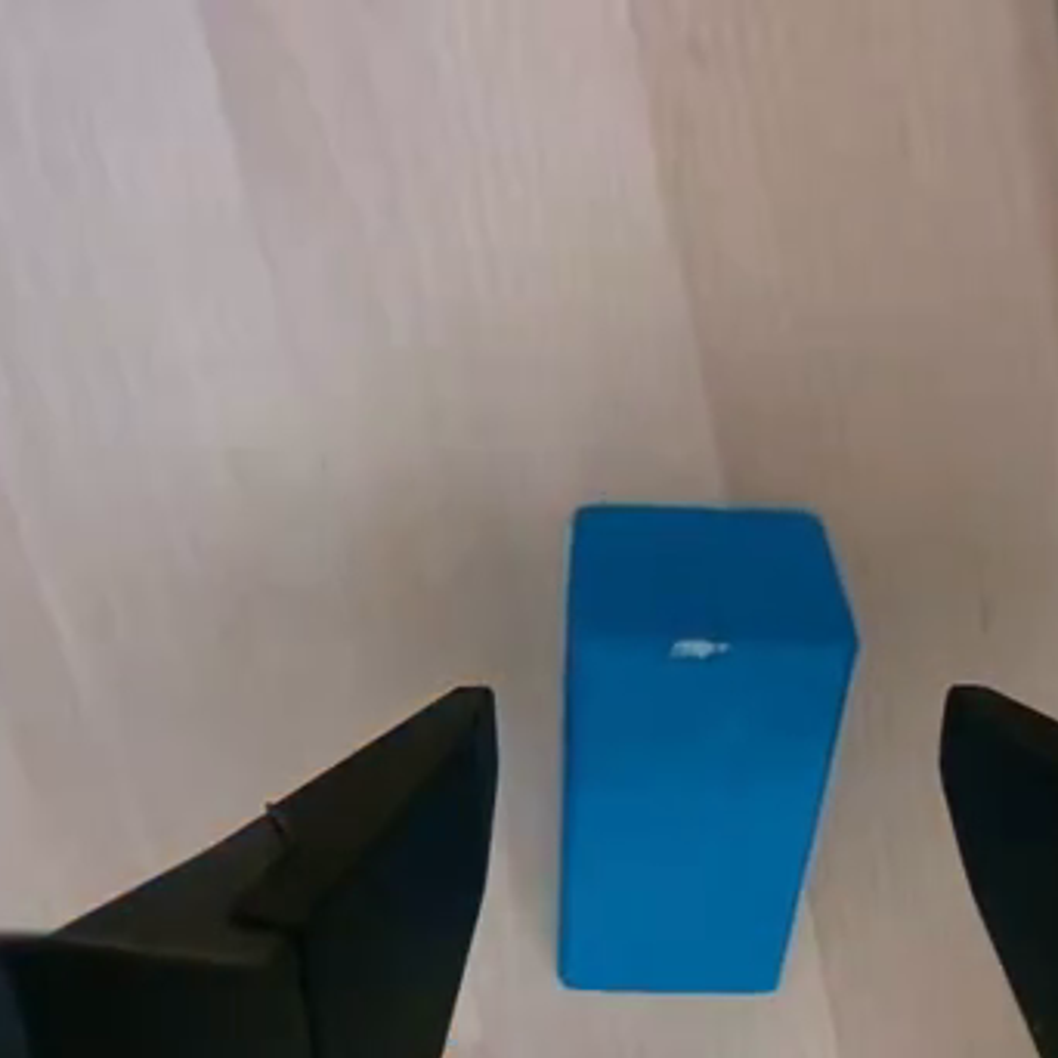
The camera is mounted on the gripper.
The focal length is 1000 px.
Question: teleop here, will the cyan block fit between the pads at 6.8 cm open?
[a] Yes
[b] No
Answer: a

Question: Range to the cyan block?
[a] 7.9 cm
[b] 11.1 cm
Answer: b

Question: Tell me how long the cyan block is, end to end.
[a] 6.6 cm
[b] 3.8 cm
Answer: a

